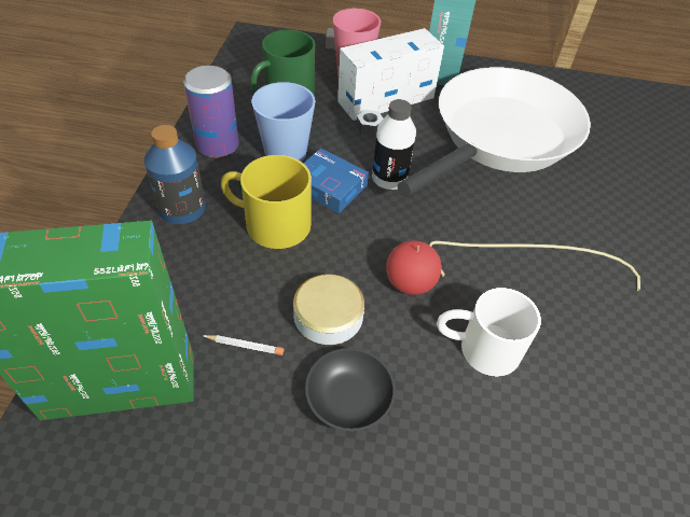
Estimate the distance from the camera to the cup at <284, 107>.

87.9 centimetres

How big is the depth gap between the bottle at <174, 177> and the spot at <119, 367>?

17.4 centimetres

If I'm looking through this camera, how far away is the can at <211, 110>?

81.7 centimetres

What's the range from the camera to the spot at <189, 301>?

72.1 centimetres

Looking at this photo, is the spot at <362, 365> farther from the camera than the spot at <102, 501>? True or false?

True

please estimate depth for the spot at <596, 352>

70.2 centimetres

